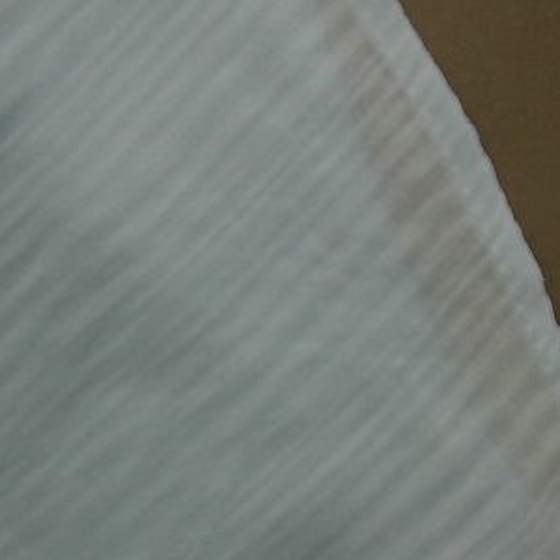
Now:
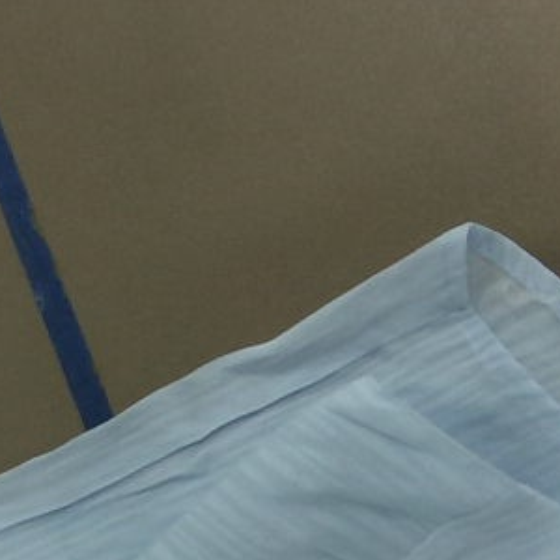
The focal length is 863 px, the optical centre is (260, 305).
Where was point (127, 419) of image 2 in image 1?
out of view
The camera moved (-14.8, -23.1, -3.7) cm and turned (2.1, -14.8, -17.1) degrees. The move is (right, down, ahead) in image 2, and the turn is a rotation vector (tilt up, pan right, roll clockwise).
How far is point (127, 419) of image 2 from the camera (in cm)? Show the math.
Same point in image 1: out of view, so can't triangulate
Depth ~ 24.4 cm
